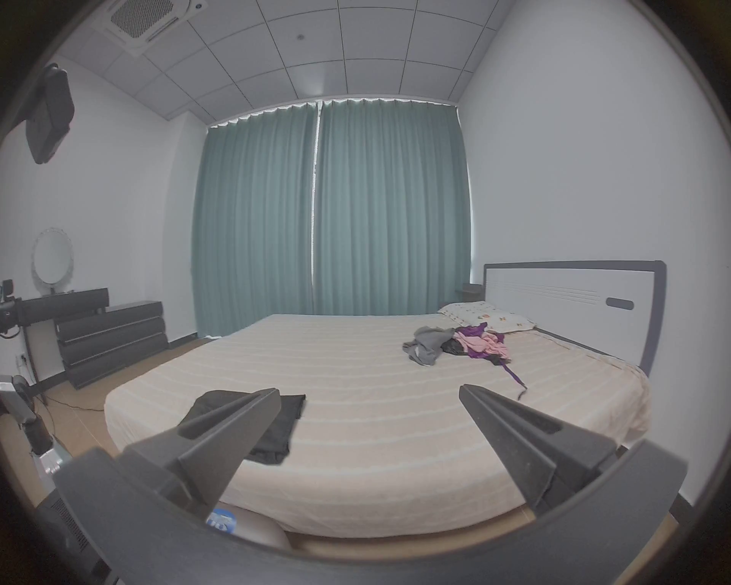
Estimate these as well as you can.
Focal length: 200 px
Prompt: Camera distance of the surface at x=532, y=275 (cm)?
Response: 107.3 cm

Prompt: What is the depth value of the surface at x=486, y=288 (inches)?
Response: 64.7 in

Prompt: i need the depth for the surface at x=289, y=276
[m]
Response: 2.025 m

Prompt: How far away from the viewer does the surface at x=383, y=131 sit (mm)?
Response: 1828 mm

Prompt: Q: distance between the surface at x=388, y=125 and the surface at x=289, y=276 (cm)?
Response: 203.6 cm

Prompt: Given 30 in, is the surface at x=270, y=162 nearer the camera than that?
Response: no

